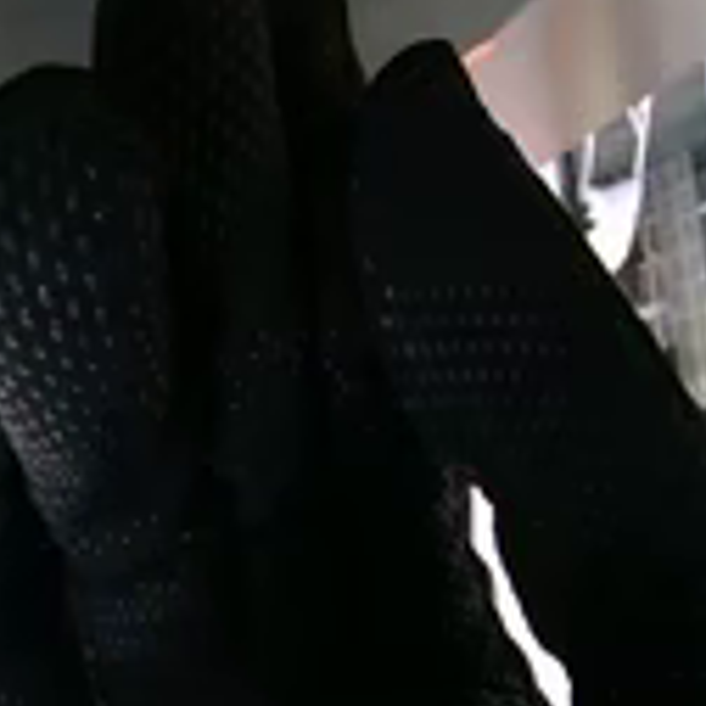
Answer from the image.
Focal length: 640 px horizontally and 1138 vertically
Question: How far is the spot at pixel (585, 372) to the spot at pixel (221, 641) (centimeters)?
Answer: 4

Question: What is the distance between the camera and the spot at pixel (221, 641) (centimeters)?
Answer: 7

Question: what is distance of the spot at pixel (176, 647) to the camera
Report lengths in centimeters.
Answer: 7

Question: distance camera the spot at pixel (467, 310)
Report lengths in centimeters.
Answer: 7

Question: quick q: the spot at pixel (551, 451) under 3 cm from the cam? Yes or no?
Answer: No

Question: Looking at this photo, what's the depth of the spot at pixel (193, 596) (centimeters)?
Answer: 7

